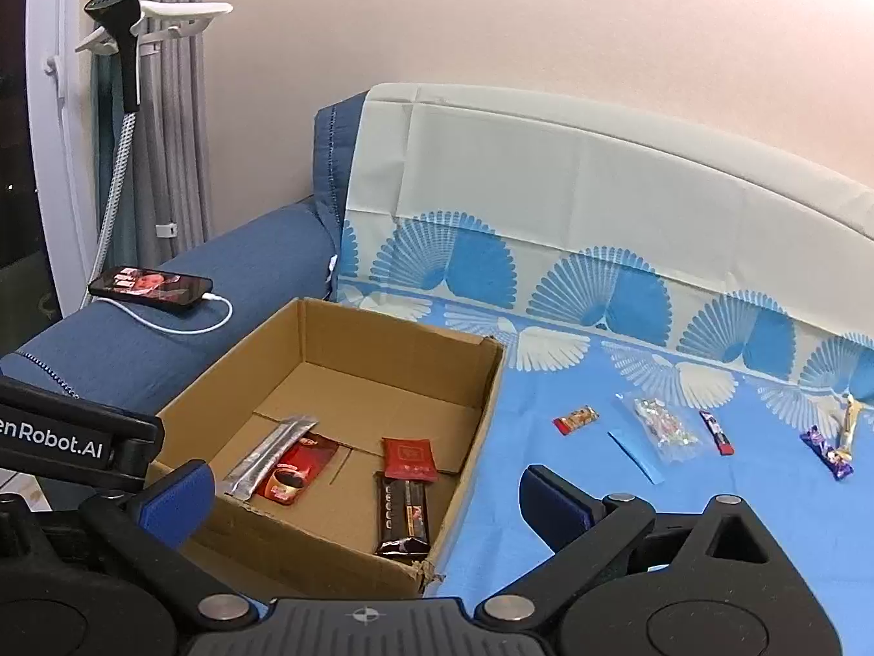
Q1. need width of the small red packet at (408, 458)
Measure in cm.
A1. 5.5 centimetres.

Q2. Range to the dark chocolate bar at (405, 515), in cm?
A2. 44.4 centimetres.

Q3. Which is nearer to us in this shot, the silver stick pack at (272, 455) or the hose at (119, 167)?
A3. The silver stick pack.

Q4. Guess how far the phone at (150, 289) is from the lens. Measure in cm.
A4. 55.8 centimetres.

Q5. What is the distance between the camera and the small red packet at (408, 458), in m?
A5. 0.514 metres.

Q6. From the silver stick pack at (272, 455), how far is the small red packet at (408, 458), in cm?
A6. 14.6 centimetres.

